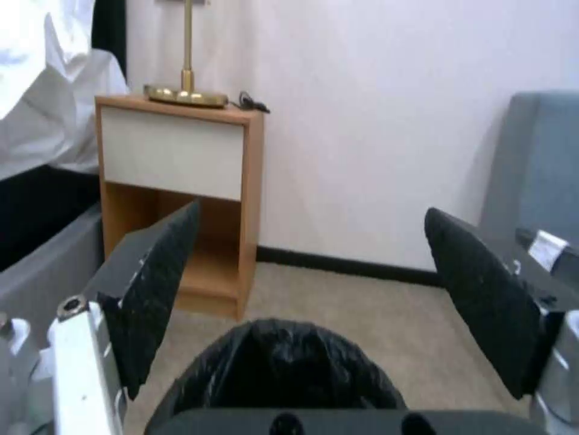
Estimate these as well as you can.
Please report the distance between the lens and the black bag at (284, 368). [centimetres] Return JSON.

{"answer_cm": 38.3}

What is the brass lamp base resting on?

The brass lamp base is on top of the wooden nightstand.

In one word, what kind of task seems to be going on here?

Cleaning

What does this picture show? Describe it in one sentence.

A gripper with two dark fingers is in a room with a black plastic bag in front of it, a wooden nightstand with a brass lamp, white bedding and a beige carpet.

